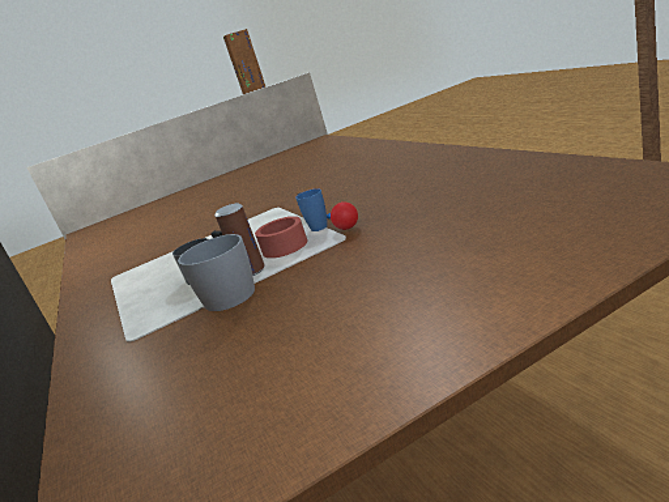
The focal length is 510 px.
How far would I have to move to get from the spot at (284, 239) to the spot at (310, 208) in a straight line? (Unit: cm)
Around 10cm.
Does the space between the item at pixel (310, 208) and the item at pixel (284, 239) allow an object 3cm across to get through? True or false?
False.
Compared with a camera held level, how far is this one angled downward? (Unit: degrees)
Around 22°.
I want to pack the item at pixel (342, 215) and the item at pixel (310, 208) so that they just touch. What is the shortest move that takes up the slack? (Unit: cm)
Around 3cm.
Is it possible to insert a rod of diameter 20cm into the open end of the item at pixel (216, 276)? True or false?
False.
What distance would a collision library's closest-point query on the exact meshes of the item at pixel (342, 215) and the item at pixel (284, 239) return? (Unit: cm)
Around 6cm.
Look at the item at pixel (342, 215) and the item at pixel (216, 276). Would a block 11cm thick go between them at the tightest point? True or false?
True.
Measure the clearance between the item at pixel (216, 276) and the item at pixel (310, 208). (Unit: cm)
Around 20cm.
